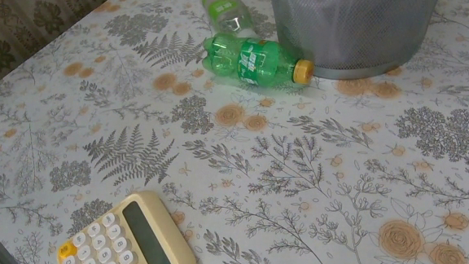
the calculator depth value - 12.7 inches
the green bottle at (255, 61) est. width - 2.2 inches
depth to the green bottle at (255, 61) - 16.5 inches
